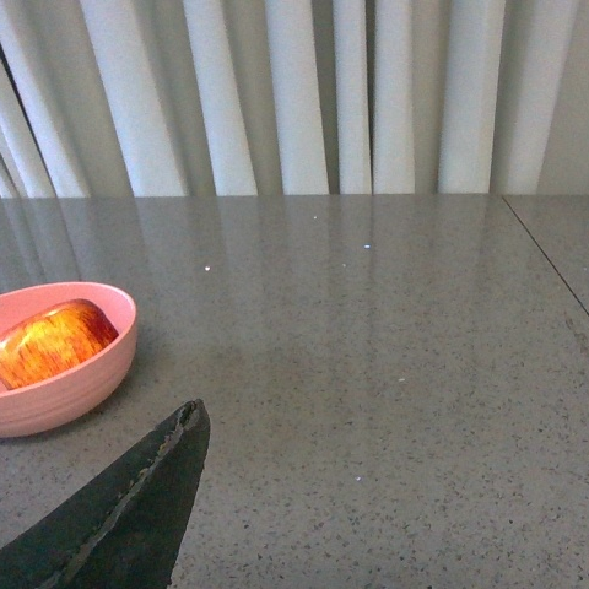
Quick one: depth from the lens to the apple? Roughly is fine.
That's 0.30 meters.
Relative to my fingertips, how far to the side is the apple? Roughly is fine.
0.18 meters left, approximately.
